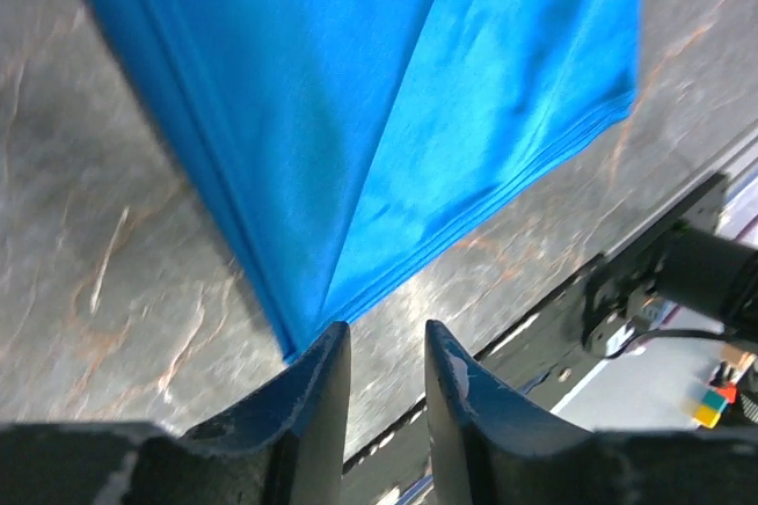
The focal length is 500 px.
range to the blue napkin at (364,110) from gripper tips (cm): 8
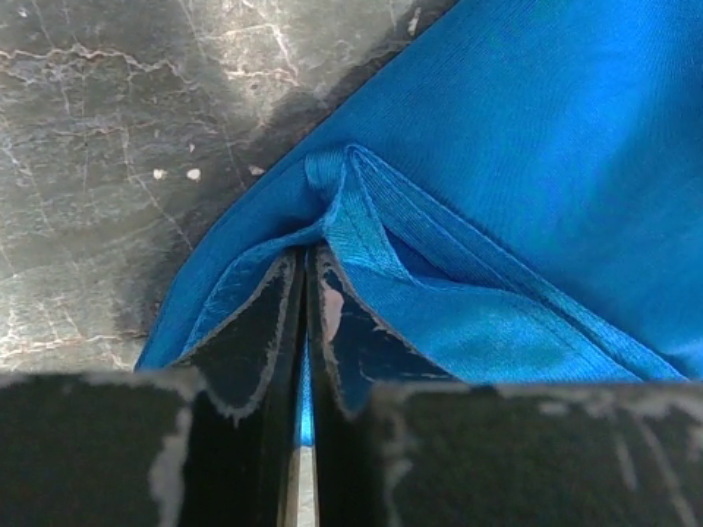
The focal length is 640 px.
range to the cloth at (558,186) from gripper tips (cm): 8
